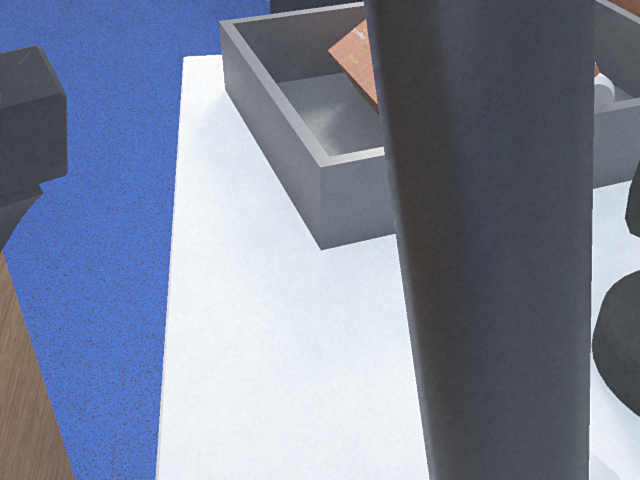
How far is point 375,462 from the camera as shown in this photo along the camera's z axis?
1.433 feet

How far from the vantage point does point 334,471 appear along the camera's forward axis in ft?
1.417

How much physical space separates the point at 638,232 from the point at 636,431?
4.65 inches

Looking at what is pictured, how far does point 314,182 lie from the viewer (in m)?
0.571

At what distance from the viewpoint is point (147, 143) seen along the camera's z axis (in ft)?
8.533

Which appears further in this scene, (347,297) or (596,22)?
(596,22)

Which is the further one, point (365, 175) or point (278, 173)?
point (278, 173)

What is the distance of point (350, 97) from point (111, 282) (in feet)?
4.508

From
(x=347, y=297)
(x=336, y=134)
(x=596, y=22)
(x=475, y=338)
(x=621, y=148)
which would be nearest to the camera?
(x=475, y=338)

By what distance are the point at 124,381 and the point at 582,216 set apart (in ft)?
5.477

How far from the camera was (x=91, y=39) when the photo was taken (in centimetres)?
332.6

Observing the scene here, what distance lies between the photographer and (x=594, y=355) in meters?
0.493

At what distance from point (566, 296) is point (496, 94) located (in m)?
0.057

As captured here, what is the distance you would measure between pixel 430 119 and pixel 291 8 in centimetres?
258.5

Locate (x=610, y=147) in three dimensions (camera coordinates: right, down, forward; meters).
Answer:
(0.241, -0.077, 0.640)

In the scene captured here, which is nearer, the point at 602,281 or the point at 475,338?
the point at 475,338

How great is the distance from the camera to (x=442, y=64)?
15.5cm

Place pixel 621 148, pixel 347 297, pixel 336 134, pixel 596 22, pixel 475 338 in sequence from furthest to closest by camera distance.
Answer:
pixel 596 22 → pixel 336 134 → pixel 621 148 → pixel 347 297 → pixel 475 338

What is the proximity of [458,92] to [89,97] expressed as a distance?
2.910 metres

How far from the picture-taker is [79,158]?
8.283 ft

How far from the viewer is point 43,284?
201.2 cm

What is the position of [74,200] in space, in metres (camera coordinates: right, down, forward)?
(-0.742, -0.119, 2.327)

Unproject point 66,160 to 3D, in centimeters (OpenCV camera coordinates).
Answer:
(-11.4, -3.6, 34.8)
